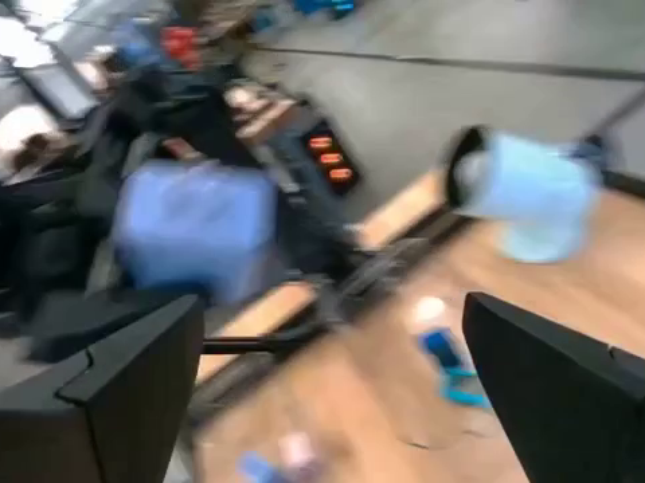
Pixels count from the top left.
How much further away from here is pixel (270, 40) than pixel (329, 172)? 3.05 m
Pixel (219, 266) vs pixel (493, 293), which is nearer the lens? pixel (219, 266)
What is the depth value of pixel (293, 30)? 5.82 m
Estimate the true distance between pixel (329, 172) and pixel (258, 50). 3.64 m
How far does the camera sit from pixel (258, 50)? 5.57 m
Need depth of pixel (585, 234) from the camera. 0.58 m
